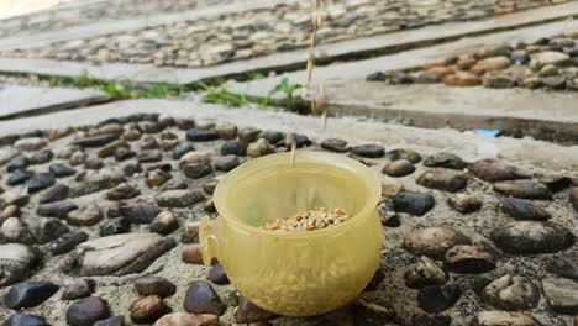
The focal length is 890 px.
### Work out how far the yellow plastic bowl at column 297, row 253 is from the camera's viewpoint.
0.339 metres.

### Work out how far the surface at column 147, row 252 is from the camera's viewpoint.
0.428 metres.

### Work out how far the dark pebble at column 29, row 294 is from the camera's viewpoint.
0.403 metres.

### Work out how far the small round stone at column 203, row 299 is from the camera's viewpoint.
0.385 metres.

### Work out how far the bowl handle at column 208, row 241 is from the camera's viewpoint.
0.374 metres.

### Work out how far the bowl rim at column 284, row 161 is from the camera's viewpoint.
0.389 metres.

